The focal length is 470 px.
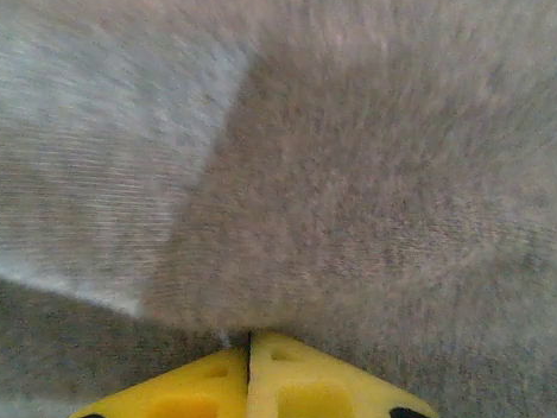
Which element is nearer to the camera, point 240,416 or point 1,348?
point 240,416

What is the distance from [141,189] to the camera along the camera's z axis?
91 mm

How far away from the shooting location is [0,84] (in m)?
0.084

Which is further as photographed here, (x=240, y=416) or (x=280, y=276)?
(x=280, y=276)

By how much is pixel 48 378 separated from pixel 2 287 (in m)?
0.022

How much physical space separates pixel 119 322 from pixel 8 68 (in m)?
0.056

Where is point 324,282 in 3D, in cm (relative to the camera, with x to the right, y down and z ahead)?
(0.9, 1.5, 9.8)

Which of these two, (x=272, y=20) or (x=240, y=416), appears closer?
(x=240, y=416)

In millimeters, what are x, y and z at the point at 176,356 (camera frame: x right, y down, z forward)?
(-21, 31, 97)

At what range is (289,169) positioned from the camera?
9.6cm

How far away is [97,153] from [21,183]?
0.016 metres

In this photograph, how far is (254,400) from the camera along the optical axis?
0.068m

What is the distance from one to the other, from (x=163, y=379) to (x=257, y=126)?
0.050 meters

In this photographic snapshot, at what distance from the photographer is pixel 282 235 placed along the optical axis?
0.097 meters

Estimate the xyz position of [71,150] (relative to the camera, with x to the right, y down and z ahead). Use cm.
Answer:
(-4.1, -1.2, 8.9)

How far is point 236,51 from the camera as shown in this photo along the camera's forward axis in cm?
9.0

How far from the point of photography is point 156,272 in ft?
0.308

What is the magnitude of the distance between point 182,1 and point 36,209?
5.0 centimetres

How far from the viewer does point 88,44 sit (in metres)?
0.088

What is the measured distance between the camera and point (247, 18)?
0.292 feet
